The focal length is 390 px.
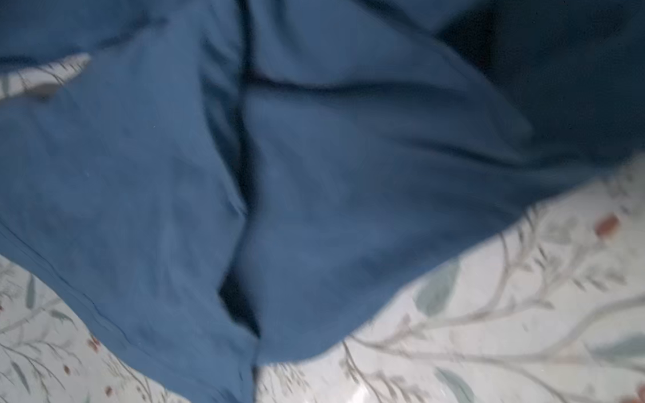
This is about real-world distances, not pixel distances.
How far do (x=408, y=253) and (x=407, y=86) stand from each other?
0.216ft

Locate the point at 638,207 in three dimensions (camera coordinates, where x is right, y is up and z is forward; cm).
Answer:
(12.5, -0.2, 14.7)

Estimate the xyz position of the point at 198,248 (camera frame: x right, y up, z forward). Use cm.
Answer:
(-6.3, -2.3, 19.9)

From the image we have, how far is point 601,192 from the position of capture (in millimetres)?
153

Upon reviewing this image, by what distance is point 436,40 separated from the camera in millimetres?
124

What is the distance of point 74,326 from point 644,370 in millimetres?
357

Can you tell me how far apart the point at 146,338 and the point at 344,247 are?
0.161 meters

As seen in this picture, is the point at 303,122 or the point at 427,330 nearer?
the point at 303,122

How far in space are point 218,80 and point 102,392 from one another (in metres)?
0.256

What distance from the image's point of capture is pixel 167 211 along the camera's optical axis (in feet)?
0.730

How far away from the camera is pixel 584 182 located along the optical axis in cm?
14.1

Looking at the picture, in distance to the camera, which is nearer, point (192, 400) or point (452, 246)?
point (452, 246)

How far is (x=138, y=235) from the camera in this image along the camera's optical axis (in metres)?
0.251

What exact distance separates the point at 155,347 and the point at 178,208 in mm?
97

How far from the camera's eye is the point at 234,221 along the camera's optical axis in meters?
0.178

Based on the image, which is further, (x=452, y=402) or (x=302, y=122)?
(x=452, y=402)

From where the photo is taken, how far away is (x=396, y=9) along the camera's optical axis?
0.414 ft

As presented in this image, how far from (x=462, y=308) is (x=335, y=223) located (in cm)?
7.2

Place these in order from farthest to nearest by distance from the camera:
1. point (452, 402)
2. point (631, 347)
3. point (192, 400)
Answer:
1. point (192, 400)
2. point (452, 402)
3. point (631, 347)

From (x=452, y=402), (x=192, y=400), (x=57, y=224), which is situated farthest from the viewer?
(x=57, y=224)

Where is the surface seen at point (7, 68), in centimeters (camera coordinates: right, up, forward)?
(-15.1, 6.0, 19.5)

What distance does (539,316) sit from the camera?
162mm

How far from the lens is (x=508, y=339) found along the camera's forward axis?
0.168m
